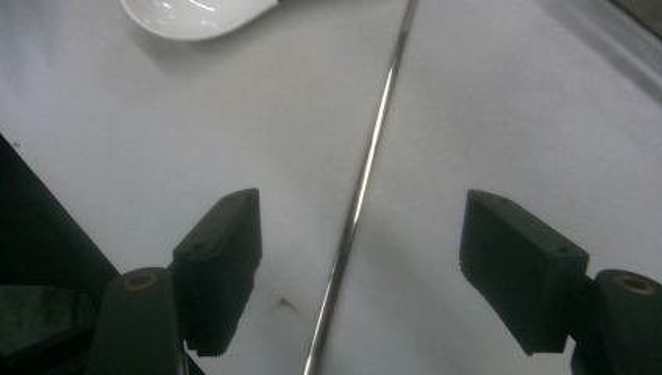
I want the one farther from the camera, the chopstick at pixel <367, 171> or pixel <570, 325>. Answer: The farther one is the chopstick at pixel <367, 171>.
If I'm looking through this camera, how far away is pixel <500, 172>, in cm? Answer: The camera is 15.6 cm from pixel <500, 172>.
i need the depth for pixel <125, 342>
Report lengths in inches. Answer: 2.0 in.
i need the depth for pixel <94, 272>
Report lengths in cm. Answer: Roughly 21.1 cm.
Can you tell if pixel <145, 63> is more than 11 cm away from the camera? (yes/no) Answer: yes
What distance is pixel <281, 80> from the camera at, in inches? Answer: Somewhere near 6.5 in.
